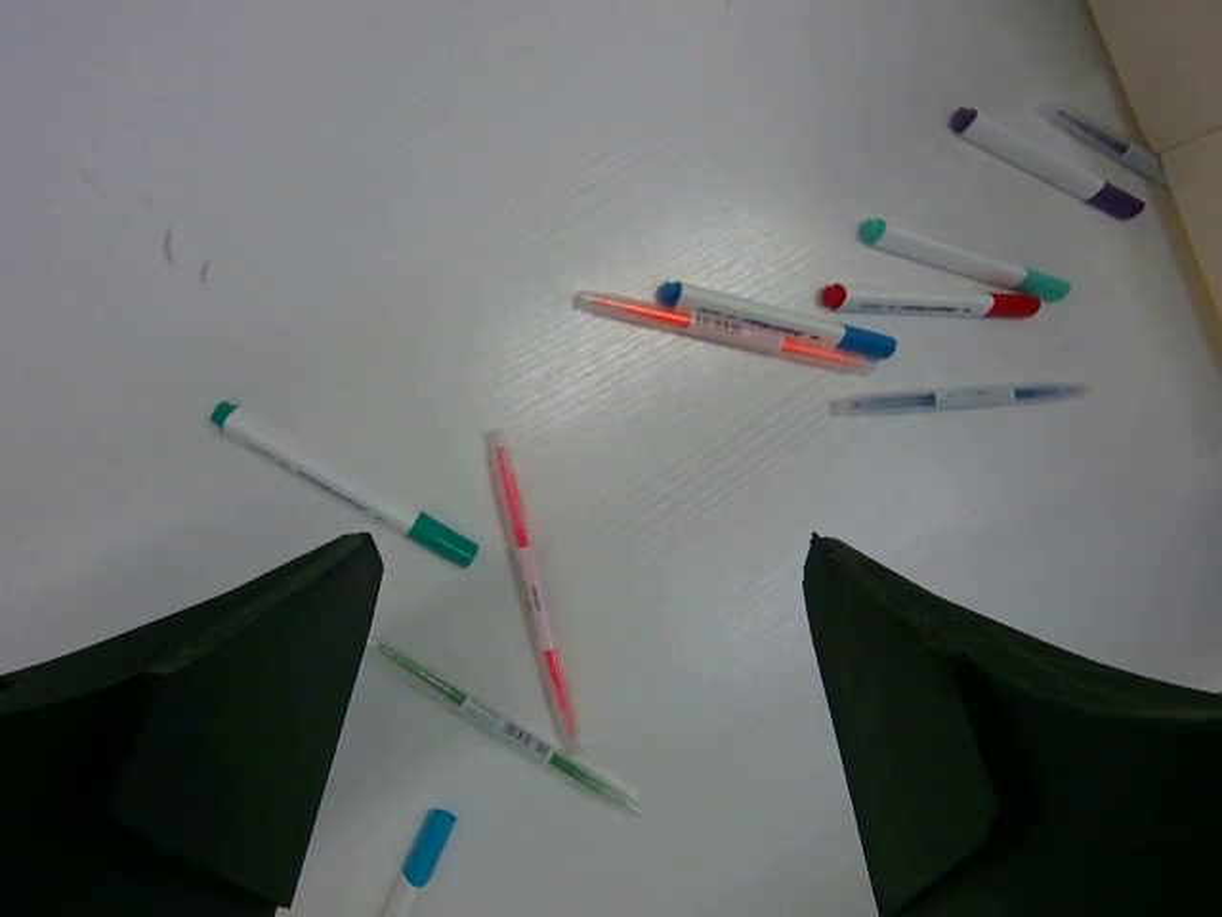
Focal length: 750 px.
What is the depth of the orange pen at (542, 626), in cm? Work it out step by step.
Real size ~ 15.0 cm
Opposite edges: (494, 432), (572, 748)
Size in pixels = sqrt((572 - 494)**2 + (748 - 432)**2) = 325 px
Distance = focal length * real size / size in pixels = 750 * 15.0 / 325 = 34.6 cm
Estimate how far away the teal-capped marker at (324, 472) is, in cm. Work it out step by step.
Real size ~ 12.3 cm
Opposite edges: (215, 411), (474, 557)
Size in pixels = sqrt((474 - 215)**2 + (557 - 411)**2) = 297 px
Distance = focal length * real size / size in pixels = 750 * 12.3 / 297 = 31.1 cm
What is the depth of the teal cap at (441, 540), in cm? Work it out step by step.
Real size ~ 2.9 cm
Opposite edges: (414, 524), (471, 558)
Size in pixels = sqrt((471 - 414)**2 + (558 - 524)**2) = 66 px
Distance = focal length * real size / size in pixels = 750 * 2.9 / 66 = 33.0 cm
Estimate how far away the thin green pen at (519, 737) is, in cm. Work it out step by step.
Real size ~ 13.7 cm
Opposite edges: (393, 662), (641, 811)
Size in pixels = sqrt((641 - 393)**2 + (811 - 662)**2) = 289 px
Distance = focal length * real size / size in pixels = 750 * 13.7 / 289 = 35.6 cm
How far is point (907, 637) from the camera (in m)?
0.096
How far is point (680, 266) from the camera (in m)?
0.353
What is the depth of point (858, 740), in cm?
11.8
